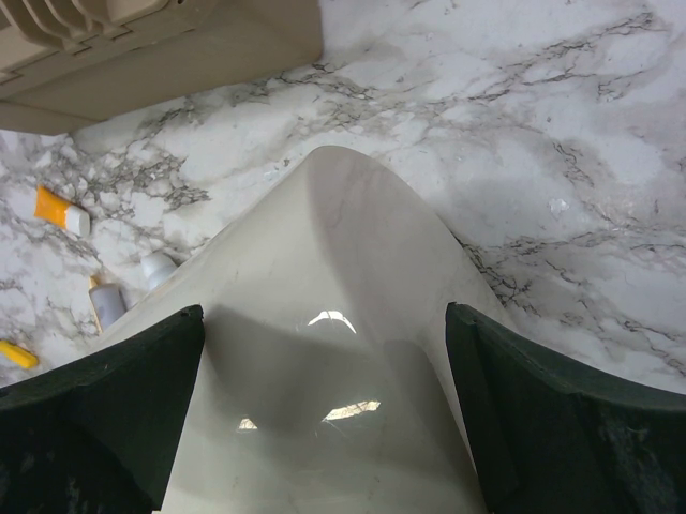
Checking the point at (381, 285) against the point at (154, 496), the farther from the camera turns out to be the point at (381, 285).
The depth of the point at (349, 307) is 4.9 inches.
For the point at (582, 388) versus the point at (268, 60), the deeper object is the point at (268, 60).
